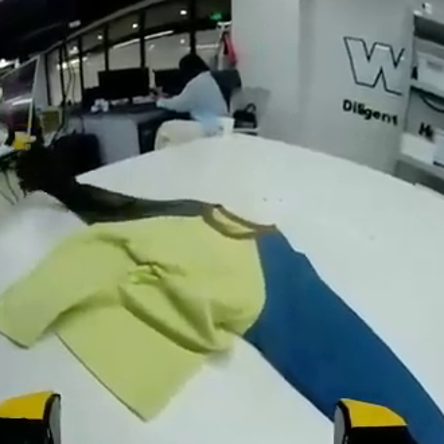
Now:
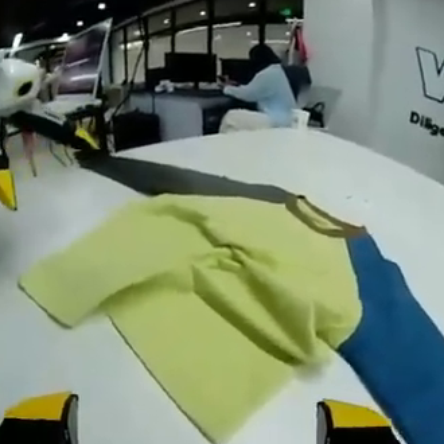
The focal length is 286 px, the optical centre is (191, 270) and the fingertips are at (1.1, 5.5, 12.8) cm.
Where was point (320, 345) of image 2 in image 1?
[222, 335]
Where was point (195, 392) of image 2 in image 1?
[127, 384]
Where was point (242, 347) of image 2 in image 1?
[161, 345]
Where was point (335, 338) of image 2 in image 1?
[240, 327]
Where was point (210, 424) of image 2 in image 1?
[140, 406]
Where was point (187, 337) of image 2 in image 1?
[118, 342]
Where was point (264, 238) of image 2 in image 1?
[178, 251]
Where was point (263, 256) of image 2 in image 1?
[175, 268]
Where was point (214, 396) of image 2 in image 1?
[141, 385]
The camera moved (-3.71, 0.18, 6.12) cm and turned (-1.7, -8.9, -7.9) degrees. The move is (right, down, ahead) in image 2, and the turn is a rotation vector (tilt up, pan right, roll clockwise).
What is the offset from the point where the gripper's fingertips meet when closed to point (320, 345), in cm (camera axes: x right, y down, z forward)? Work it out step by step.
Same point in image 1: (222, 335)
Lens distortion: too large to triangulate
Depth by eye ≈ 20.2 cm
Right of the camera ≈ 10.1 cm
Down from the camera ≈ 5.8 cm
Offset = (right, down, depth) - fingertips = (10.1, 5.8, 20.2) - (1.1, 5.5, 12.8) = (9.0, 0.3, 7.4) cm
If I closed now, would that point be between the fingertips? no
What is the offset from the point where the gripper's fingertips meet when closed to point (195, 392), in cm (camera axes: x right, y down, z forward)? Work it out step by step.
Same point in image 1: (127, 384)
Lens distortion: too large to triangulate
Depth by eye ≈ 19.3 cm
Right of the camera ≈ 0.3 cm
Down from the camera ≈ 8.8 cm
Offset = (right, down, depth) - fingertips = (0.3, 8.8, 19.3) - (1.1, 5.5, 12.8) = (-0.8, 3.3, 6.5) cm
If I closed now, would that point be between the fingertips? no
